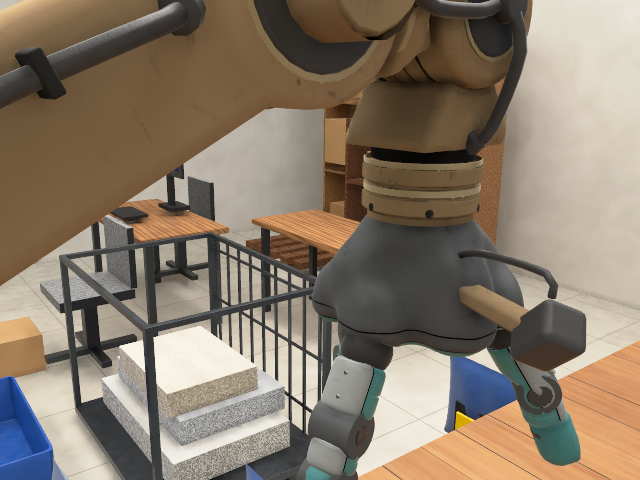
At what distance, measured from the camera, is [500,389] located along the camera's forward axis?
2.32 meters

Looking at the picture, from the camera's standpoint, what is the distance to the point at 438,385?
11.999ft

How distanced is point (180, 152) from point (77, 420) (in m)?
3.46

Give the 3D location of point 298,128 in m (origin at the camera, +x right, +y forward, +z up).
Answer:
(-0.263, 7.476, 1.364)

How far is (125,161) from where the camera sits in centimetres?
16.7

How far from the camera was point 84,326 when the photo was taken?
3.81 metres

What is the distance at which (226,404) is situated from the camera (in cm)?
276.7

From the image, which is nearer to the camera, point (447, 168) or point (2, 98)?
point (2, 98)

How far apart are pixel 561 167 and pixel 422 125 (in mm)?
5404

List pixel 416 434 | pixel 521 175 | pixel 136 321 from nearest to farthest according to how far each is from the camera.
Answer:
1. pixel 136 321
2. pixel 416 434
3. pixel 521 175

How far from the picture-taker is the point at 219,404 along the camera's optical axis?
108.91 inches

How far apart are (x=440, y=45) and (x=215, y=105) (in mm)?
114

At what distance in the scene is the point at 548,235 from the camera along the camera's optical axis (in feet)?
17.86

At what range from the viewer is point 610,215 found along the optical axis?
16.271 ft

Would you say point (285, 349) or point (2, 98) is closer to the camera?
point (2, 98)

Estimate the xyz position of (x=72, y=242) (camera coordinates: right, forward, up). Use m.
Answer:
(-2.484, 6.134, -0.025)

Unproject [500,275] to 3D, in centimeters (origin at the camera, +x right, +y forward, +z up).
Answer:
(9.1, 30.9, -1.8)

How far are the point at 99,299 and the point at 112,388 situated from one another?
663 mm

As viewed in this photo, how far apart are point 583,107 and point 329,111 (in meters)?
2.63

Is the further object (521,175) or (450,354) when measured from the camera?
(521,175)

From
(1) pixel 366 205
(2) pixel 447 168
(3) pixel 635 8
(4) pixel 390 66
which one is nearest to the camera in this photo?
(4) pixel 390 66

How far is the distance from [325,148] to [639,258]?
317.7 cm

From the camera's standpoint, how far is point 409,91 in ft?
0.92
